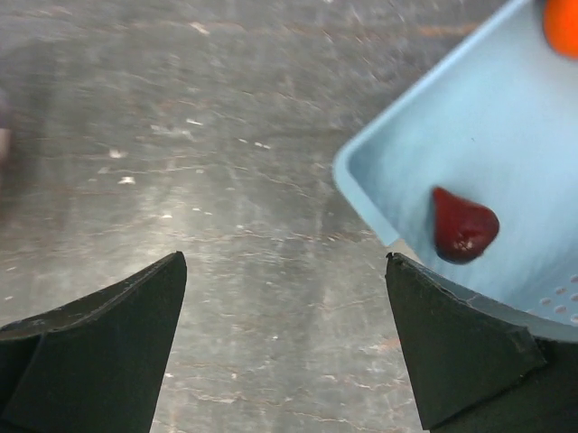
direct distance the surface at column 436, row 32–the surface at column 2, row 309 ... 0.449 m
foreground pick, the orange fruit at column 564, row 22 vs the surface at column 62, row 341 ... the surface at column 62, row 341
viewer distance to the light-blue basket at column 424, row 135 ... 0.292 m
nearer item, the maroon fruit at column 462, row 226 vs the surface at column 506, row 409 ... the surface at column 506, row 409
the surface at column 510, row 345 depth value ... 0.066 m
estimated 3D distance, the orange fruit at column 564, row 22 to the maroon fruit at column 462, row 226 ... 0.173 m
